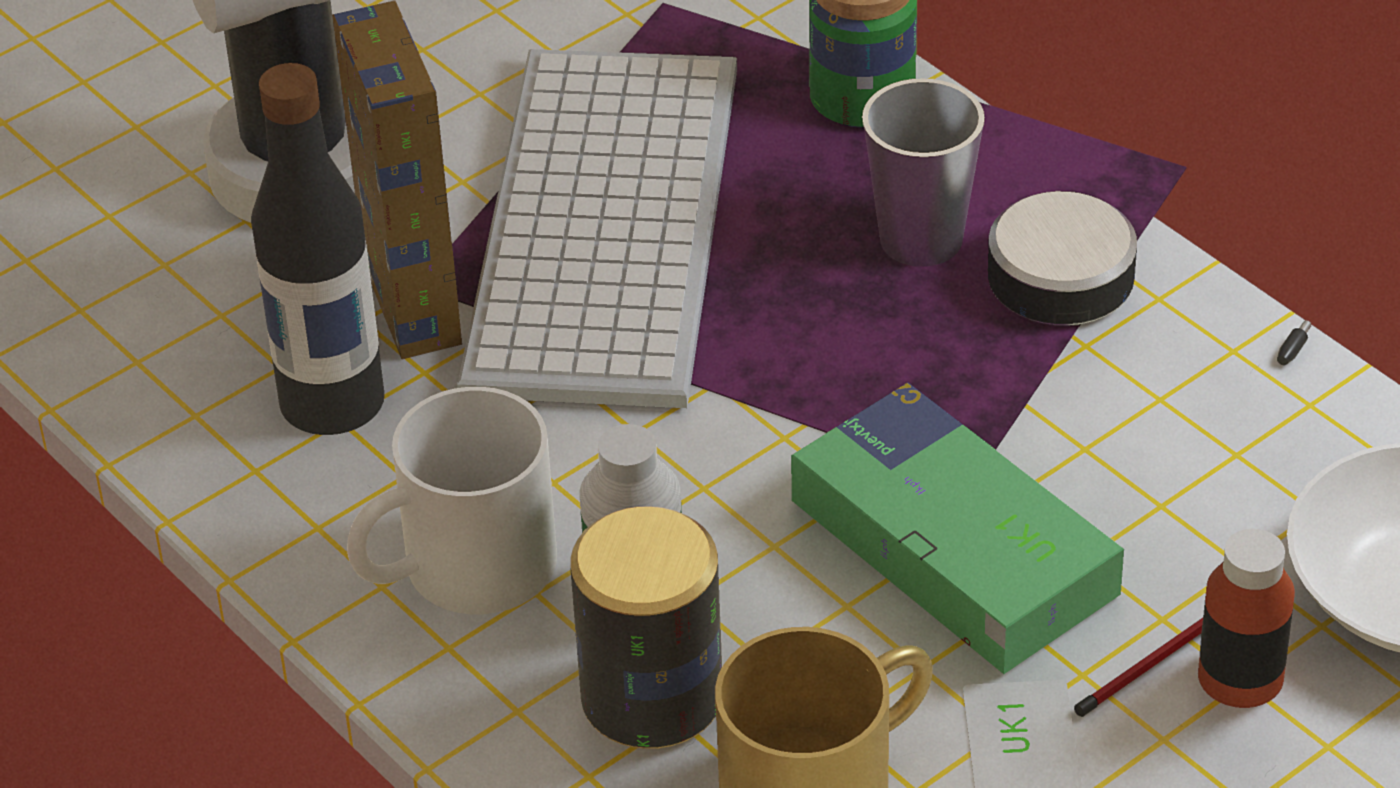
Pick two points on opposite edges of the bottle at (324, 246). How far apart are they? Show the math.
Physical size ~ 5.9 cm
Edge pixels: (256, 256), (365, 241)
Apparent size = sqrt((365 - 256)**2 + (256 - 241)**2) = 110 px
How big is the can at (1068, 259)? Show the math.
Physical size ~ 8.4 cm
Edge pixels: (988, 259), (1135, 259)
Apparent size = 1135 - 988 = 147 px
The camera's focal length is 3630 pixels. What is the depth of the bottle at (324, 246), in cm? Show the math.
Depth = focal length * physical size / apparent size = 3630 * 5.9 / 110 = 194.7 cm
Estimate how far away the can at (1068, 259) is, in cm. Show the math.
Depth = focal length * physical size / apparent size = 3630 * 8.4 / 147 = 207.4 cm
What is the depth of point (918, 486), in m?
1.943
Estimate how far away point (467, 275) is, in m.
2.130
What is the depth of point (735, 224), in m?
2.155
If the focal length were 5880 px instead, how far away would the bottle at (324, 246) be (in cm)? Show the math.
Depth = focal length * physical size / apparent size = 5880 * 5.9 / 110 = 315.4 cm
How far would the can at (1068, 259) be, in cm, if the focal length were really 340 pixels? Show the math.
Depth = focal length * physical size / apparent size = 340 * 8.4 / 147 = 19.4 cm
